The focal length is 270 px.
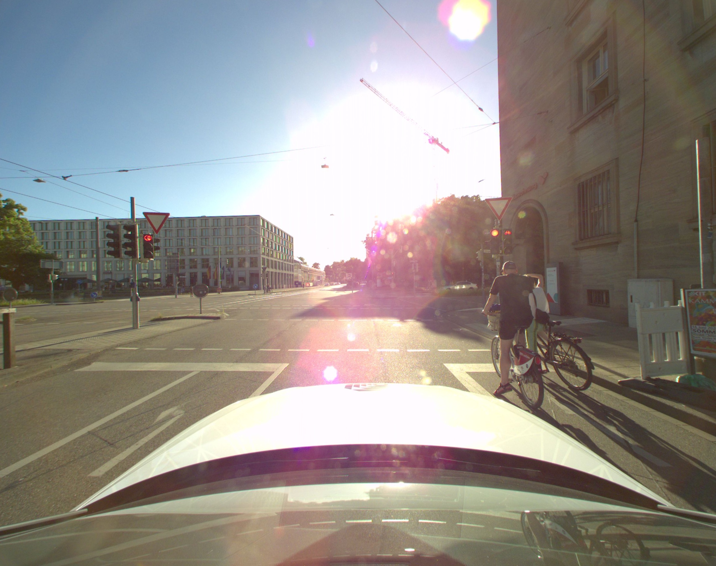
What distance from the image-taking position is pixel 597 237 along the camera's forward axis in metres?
8.46

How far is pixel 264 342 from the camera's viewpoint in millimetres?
7247

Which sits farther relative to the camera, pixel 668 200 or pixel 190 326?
pixel 190 326

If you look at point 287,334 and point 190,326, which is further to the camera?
point 190,326

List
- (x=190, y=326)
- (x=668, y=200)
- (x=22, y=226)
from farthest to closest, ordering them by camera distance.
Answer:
(x=22, y=226) → (x=190, y=326) → (x=668, y=200)

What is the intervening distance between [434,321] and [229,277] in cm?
7734

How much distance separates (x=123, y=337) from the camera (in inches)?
304

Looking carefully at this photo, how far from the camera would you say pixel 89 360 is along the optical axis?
5.47 meters

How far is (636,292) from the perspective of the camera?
23.1 feet

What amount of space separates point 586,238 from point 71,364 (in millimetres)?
14234

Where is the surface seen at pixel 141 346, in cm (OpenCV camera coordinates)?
(-559, 162, 674)

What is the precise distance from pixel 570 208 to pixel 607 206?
5.00 ft

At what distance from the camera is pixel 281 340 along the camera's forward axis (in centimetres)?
737

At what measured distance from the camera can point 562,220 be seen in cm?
1012

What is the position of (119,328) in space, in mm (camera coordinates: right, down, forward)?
(-8729, 1654, 9593)

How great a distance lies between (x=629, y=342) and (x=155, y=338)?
11673 mm

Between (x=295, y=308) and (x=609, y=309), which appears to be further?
(x=295, y=308)

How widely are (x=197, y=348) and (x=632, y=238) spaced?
39.0 ft

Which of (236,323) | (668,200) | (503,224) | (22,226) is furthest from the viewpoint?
(22,226)

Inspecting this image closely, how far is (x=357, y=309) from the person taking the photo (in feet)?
51.1

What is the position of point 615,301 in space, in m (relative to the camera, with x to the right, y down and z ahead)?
(7.56, 0.60, 8.01)

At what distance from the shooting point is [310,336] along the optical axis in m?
7.92

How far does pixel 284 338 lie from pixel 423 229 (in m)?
38.1
